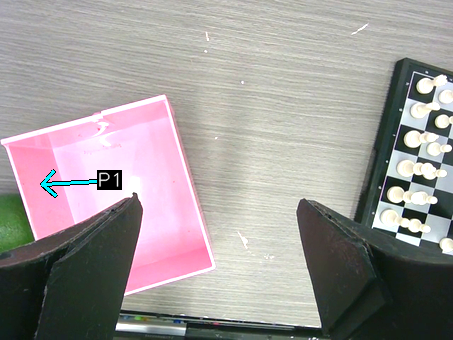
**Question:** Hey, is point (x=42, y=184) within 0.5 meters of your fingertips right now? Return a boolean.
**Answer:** True

